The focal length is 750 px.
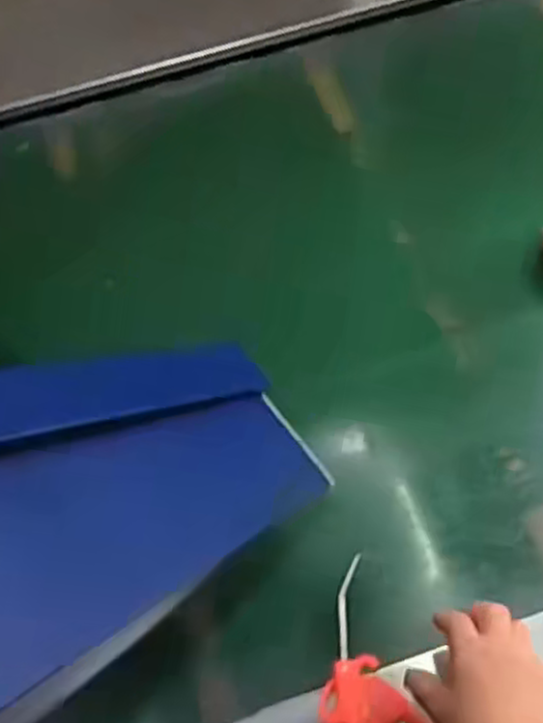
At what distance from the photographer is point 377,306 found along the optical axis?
2.474 feet

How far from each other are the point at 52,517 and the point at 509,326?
514 millimetres

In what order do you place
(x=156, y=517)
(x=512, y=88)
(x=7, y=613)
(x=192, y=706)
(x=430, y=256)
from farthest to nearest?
(x=512, y=88), (x=430, y=256), (x=192, y=706), (x=156, y=517), (x=7, y=613)

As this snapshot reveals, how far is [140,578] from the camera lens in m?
0.400

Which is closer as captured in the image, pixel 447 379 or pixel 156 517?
pixel 156 517

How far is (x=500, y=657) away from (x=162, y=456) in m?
0.246

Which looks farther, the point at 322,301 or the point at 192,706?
the point at 322,301

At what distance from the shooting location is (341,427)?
66.9cm

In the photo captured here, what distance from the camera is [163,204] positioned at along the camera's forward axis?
843 millimetres

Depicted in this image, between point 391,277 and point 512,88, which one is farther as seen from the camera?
point 512,88

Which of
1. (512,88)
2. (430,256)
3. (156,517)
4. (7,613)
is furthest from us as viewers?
(512,88)

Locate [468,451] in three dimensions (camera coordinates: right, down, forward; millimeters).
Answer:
(180, 82, 660)

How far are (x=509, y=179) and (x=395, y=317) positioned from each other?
226 mm

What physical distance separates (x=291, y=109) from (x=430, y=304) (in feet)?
1.004

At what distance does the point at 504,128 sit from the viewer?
87.3cm

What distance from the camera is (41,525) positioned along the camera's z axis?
0.368 m

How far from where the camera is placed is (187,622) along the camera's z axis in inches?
23.57

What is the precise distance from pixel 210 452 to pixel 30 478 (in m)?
0.109

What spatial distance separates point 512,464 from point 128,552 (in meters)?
0.383

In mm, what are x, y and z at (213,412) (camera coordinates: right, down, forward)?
(-34, 33, 466)

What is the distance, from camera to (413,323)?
0.746 meters

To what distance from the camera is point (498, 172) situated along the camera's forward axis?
84.2cm

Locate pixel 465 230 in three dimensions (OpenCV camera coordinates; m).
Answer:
(0.208, -0.135, 0.804)
